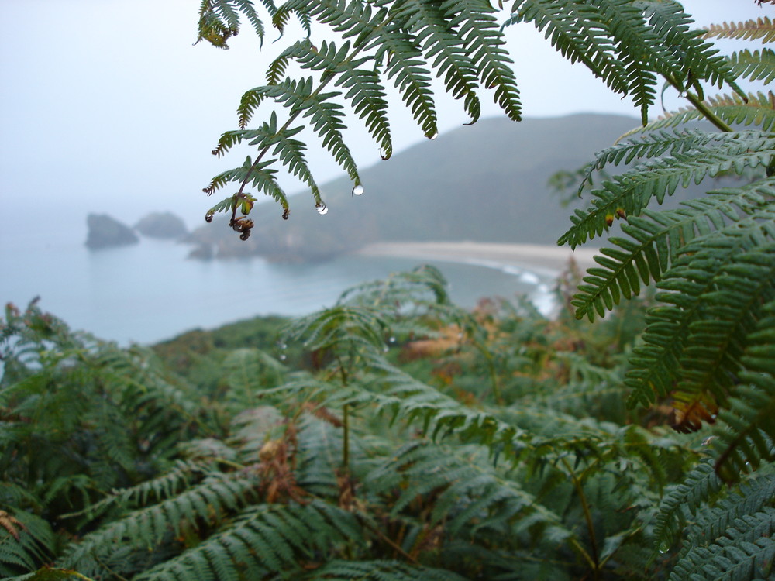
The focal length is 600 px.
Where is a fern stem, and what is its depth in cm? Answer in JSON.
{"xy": [344, 421], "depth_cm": 103.5}
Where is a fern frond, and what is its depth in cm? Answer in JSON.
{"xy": [459, 490], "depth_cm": 96.6}
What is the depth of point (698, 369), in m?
0.586
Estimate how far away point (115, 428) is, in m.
1.065
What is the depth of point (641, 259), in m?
0.647
